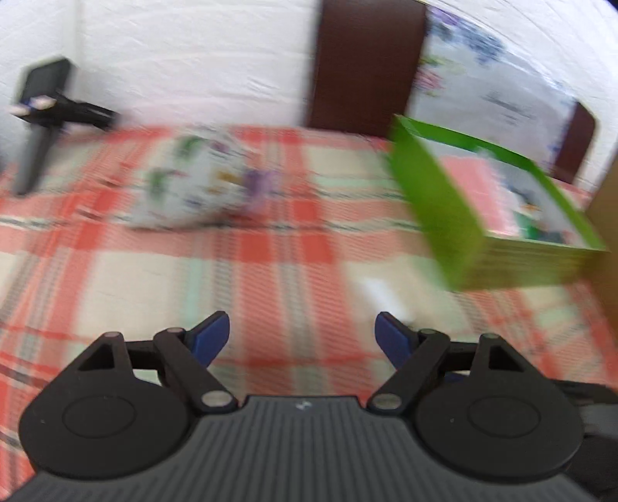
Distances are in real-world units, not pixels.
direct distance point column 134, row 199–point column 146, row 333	146mm
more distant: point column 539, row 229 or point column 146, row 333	Point column 539, row 229
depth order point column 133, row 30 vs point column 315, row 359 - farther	Point column 133, row 30
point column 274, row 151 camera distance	345mm
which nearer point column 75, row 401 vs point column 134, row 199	Point column 75, row 401
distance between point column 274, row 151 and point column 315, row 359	261mm
